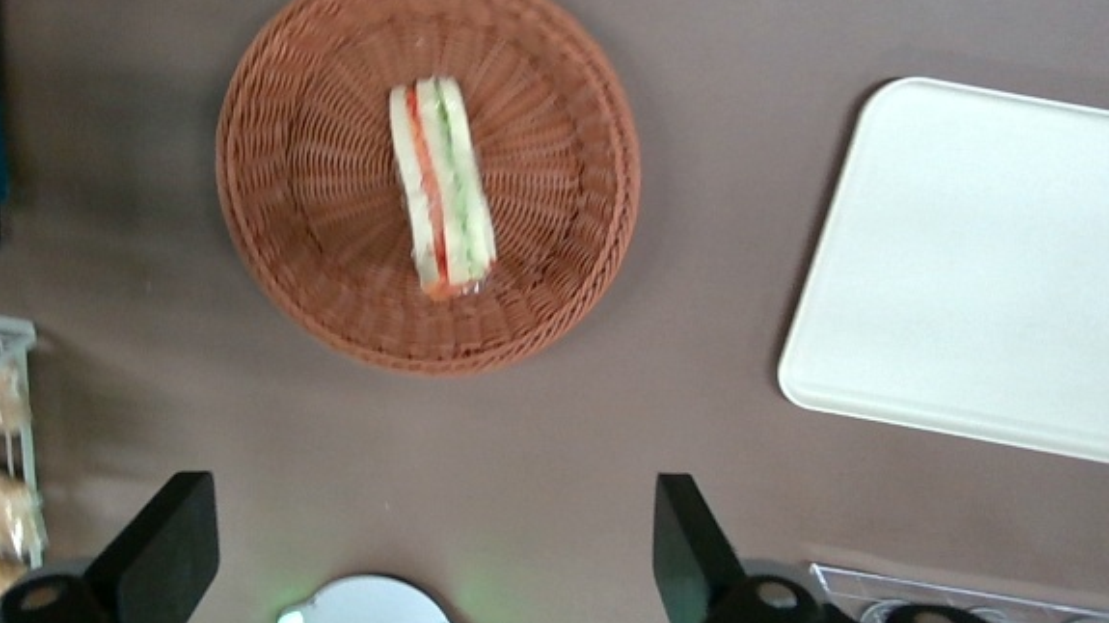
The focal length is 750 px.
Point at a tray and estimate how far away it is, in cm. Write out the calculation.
Location: (965, 274)
Edges: (939, 433), (1001, 94)
Apparent size = √((1001 − 939)² + (433 − 94)²) = 345 px
True size ≈ 27.1 cm
Depth = focal length × true size / apparent size = 750 × 27.1 / 345 = 58.9 cm
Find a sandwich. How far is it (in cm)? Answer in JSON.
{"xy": [438, 186], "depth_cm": 47.5}
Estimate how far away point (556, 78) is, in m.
0.515
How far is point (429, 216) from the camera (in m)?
0.467
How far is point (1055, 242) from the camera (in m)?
0.547
